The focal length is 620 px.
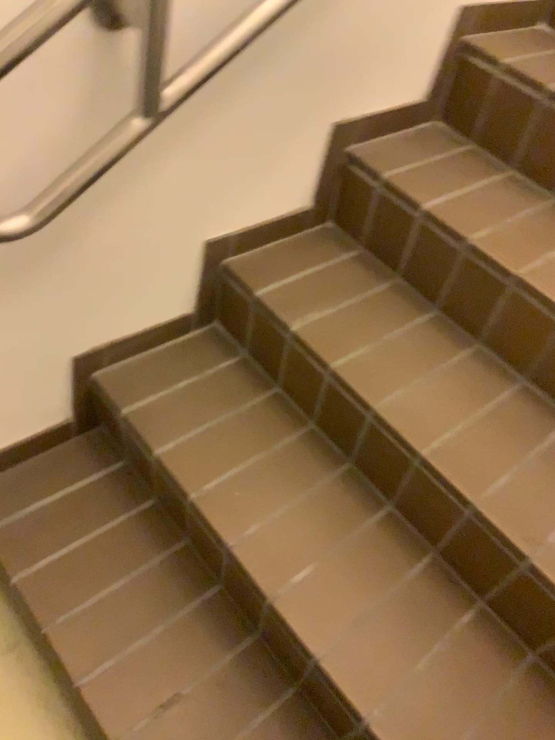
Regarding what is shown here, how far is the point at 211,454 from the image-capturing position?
43.9 inches

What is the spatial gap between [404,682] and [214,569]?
1.27 ft

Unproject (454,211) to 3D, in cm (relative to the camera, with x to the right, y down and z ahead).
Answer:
(33, -28, 116)

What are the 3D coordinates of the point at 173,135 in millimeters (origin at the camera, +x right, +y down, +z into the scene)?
(-158, -348, 956)

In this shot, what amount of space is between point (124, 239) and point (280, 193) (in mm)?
333

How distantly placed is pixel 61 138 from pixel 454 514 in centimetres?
79

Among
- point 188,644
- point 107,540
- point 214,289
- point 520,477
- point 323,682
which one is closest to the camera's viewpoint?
point 323,682

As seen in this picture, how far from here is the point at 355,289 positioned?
48.6 inches

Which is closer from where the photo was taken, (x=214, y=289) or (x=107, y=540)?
(x=107, y=540)

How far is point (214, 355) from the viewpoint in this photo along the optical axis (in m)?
1.30

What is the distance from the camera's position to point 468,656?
0.97 m

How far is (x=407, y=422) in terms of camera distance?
1.02 meters

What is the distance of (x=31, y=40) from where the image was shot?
652 millimetres

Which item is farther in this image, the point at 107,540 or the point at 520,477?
the point at 107,540

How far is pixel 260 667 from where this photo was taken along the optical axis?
3.45ft

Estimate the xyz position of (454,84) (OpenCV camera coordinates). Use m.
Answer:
(0.37, -0.58, 1.30)

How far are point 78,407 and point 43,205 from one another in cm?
51

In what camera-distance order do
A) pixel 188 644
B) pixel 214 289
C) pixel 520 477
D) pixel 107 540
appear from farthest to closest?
pixel 214 289
pixel 107 540
pixel 188 644
pixel 520 477

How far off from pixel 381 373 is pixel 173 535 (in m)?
0.50

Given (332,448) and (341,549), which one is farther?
(332,448)

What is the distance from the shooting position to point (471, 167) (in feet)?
4.22

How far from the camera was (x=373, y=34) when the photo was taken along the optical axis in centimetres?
104

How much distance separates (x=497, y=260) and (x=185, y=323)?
2.02 ft
